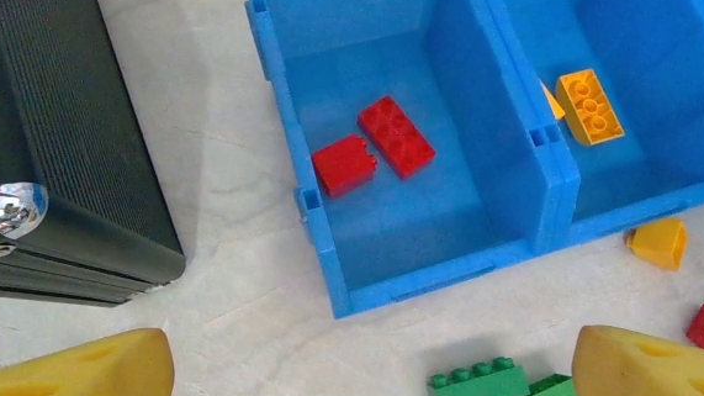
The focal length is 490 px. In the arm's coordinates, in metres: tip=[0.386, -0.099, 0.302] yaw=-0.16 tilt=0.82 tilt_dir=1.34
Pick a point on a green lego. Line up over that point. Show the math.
Green lego: at (464, 391)
Spot straight below the gripper: (339, 354)
Gap right in the image ≈ 0.084 m
Gap up in the image ≈ -0.024 m
Image right, in the arm's axes = (cos(yaw), sin(yaw)) = (cos(-0.16), sin(-0.16)) = (0.987, -0.159)
Image up, in the arm's axes = (-sin(yaw), cos(yaw)) = (0.159, 0.987)
Move = gap right × image right + gap up × image up = 0.084 × (0.987, -0.159) + (-0.024) × (0.159, 0.987) = (0.079, -0.037) m
Goal = tip + move = (0.386, -0.099) + (0.079, -0.037) = (0.465, -0.136) m
Length of the move = √(0.079² + (-0.037)²) = 0.087 m
Lined up to begin with (within 0.02 m)? 0.087 ≥ 0.02, so no
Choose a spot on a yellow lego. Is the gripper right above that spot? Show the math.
Yellow lego: at (592, 120)
Spot straight below the gripper: (339, 354)
Gap right in the image ≈ 0.206 m
Gap up in the image ≈ 0.181 m
Image right, in the arm's axes = (cos(yaw), sin(yaw)) = (cos(-0.16), sin(-0.16)) = (0.987, -0.159)
Image up, in the arm's axes = (-sin(yaw), cos(yaw)) = (0.159, 0.987)
Move = gap right × image right + gap up × image up = 0.206 × (0.987, -0.159) + 0.181 × (0.159, 0.987) = (0.232, 0.146) m
Goal = tip + move = (0.386, -0.099) + (0.232, 0.146) = (0.618, 0.047) m
Length of the move = √(0.232² + 0.146²) = 0.274 m
Lined up (within 0.02 m)? 0.274 ≥ 0.02, so no
